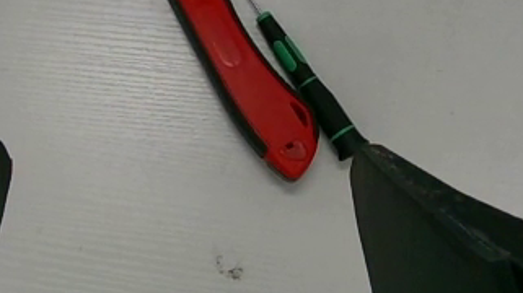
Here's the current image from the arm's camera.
Query: Suppose the picture is rotated 360 degrees. Which side of the gripper would the screwdriver at (298, 65) then be on, left or right?
Result: Right
Query: Measuring the screwdriver at (298, 65)'s sideways offset from the gripper along the camera's right-to-left axis, is it negative or positive?
Result: Negative
